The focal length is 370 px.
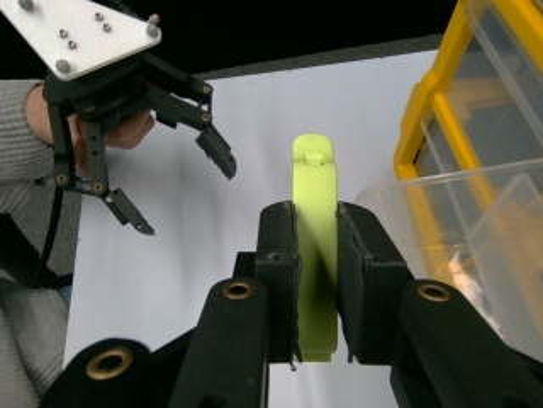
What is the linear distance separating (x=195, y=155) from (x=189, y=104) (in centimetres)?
15.2

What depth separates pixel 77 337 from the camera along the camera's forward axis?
327mm

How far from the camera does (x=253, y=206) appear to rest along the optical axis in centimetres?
38.5

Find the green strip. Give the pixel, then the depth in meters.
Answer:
[314,211], 0.102 meters

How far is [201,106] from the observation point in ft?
0.930

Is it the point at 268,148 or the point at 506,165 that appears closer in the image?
the point at 506,165

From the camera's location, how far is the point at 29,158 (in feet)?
1.079

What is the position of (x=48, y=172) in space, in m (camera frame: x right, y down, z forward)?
(-0.217, -0.031, 0.360)

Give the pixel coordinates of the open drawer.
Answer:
(462, 221)

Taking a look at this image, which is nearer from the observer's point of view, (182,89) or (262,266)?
(262,266)

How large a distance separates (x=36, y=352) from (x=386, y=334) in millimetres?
433

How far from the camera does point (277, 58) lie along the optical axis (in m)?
1.312

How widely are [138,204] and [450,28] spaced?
323 millimetres

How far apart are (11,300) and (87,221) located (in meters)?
0.160

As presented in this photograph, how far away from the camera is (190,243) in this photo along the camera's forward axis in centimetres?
36.7

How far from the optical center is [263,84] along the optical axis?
46.9 cm

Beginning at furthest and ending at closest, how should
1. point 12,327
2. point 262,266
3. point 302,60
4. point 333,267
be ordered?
point 302,60 > point 12,327 > point 333,267 > point 262,266

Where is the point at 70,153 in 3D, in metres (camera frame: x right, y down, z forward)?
(-0.134, -0.033, 0.247)

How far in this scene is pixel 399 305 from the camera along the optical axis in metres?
0.069
